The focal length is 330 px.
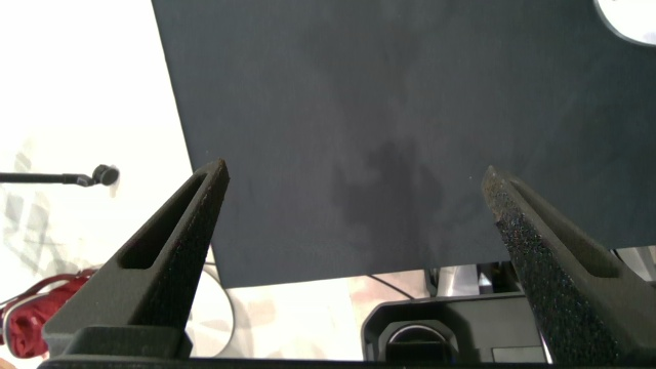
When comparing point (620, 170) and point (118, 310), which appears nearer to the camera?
point (118, 310)

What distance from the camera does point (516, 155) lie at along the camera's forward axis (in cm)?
38.8

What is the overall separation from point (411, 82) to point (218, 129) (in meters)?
0.255

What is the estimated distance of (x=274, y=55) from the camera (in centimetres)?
41.9

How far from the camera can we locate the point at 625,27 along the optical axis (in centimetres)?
34.8

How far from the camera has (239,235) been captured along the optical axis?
1.517 ft

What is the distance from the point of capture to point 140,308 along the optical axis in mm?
69

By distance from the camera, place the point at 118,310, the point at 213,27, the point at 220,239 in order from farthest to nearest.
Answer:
the point at 220,239 > the point at 213,27 > the point at 118,310

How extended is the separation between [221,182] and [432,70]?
0.341 metres

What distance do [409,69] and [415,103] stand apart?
4.0 cm

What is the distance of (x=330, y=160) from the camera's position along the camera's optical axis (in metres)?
0.426

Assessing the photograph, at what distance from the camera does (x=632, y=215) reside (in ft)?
1.229

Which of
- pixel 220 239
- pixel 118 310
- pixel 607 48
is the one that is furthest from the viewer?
pixel 220 239

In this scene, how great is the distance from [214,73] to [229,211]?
18.6cm

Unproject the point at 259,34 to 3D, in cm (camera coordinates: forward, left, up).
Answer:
(41.8, 8.6, 18.9)

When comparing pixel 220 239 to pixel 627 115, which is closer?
pixel 627 115

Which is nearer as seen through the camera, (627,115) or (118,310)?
(118,310)

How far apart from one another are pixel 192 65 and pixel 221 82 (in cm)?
4.8

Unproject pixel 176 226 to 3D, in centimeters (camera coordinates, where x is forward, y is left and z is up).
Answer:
(9.1, 4.1, -1.2)

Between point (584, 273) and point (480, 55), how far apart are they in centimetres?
36.3

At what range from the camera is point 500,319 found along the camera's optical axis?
0.447m

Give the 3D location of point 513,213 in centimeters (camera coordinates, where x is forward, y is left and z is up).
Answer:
(10.4, -5.8, -0.9)

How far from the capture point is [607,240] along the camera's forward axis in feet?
1.255
